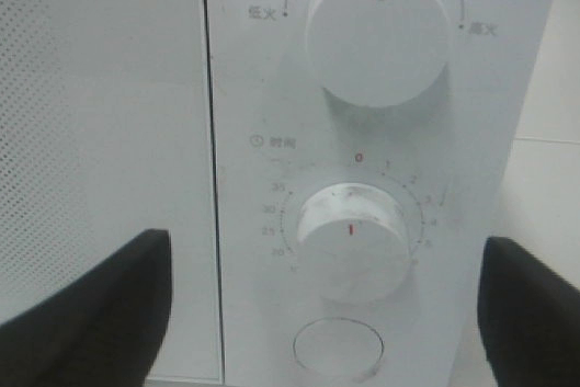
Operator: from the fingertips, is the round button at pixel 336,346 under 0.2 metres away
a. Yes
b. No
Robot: a. Yes
